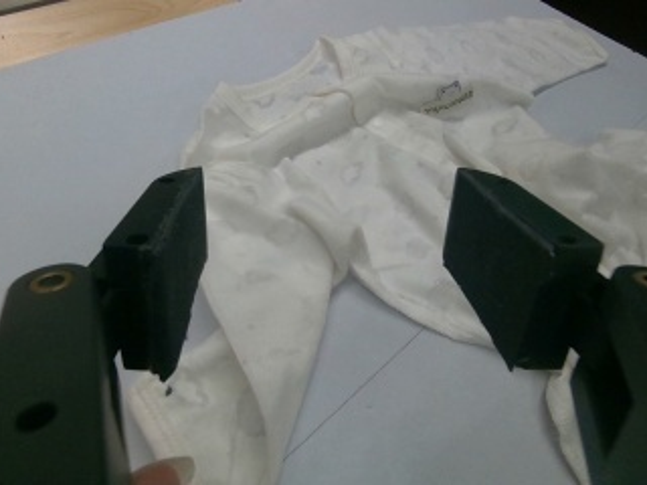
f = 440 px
What's the distance to pixel (x=83, y=45) from the camera position? (Unit: millimetres) Number only.

302

What's the distance to pixel (x=7, y=47) from the camera position? (Unit: millimetres) Number only.

315

What's the distance to pixel (x=144, y=265) from the camera position? (Unit: millimetres) Number only.

75

What's the distance to pixel (x=31, y=138) from the camera position? (Unit: millimetres) Number only.

245

What's the distance to pixel (x=79, y=158) from the camera position? (Unit: millimetres) Number only.

243

